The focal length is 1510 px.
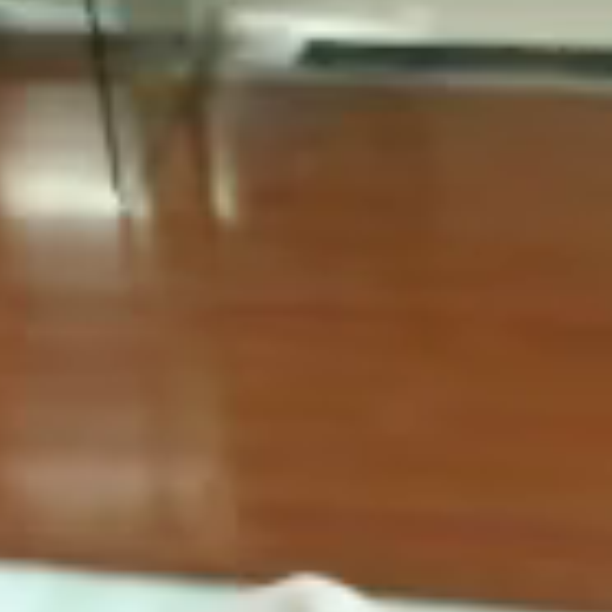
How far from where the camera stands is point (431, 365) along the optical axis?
1118 mm

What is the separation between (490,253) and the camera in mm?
1236

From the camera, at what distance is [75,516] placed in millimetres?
1007

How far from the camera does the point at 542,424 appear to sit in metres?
1.06

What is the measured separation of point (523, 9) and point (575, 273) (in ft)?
1.34

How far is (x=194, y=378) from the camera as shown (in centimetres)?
112.1

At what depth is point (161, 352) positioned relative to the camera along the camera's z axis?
1.15 meters

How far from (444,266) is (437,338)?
0.10m

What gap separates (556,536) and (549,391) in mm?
149

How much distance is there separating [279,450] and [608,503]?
0.23 meters

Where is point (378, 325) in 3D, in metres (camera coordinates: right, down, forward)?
(0.056, 0.015, 1.162)

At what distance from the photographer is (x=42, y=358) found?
1153 mm

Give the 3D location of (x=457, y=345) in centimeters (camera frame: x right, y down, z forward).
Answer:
(11.4, 3.0, 113.5)

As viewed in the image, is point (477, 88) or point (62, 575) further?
point (477, 88)

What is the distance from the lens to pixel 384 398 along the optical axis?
1090 mm

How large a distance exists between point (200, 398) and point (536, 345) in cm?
25.4

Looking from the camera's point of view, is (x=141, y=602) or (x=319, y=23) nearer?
(x=141, y=602)

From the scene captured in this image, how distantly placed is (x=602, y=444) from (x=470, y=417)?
95 millimetres

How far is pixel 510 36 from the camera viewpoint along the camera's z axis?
5.048ft

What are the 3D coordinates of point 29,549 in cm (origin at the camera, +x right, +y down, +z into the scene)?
(-18.1, 16.0, 98.4)

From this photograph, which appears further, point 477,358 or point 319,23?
point 319,23
